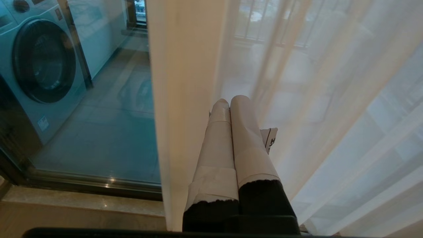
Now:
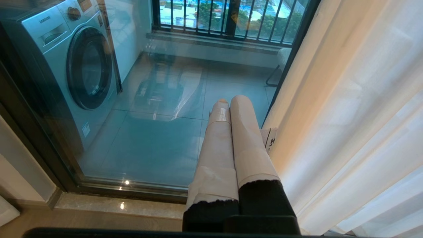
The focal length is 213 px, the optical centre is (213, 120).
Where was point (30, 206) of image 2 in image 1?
out of view
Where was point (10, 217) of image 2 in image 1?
out of view
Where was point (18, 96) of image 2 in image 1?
out of view
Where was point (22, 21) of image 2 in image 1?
out of view
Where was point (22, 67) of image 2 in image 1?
out of view
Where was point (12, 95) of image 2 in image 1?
out of view
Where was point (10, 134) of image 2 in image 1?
out of view
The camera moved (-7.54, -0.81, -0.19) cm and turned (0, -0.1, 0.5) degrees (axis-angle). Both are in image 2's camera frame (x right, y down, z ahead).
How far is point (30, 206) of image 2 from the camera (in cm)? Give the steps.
In image 1: out of view, so can't triangulate
Depth by eye ≈ 104.1 cm
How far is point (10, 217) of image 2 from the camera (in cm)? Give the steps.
In image 1: out of view, so can't triangulate
Depth by eye ≈ 100.2 cm
